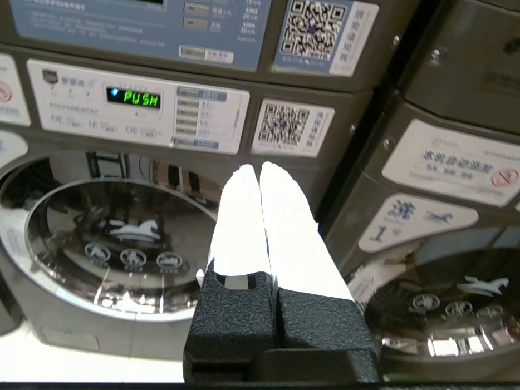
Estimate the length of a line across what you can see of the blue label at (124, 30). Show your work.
Real size ≈ 28.2 cm
Opposite edges: (17, 30), (264, 30)
Size in pixels = 264 − 17 = 247 px
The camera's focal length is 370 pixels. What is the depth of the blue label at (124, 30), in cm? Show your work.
Distance = focal length × real size / size in pixels = 370 × 28.2 / 247 = 42.2 cm
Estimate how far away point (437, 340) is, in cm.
86.1
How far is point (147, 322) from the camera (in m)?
0.94
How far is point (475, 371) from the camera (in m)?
0.98
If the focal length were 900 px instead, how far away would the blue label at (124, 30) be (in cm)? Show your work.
Distance = focal length × real size / size in pixels = 900 × 28.2 / 247 = 102.8 cm
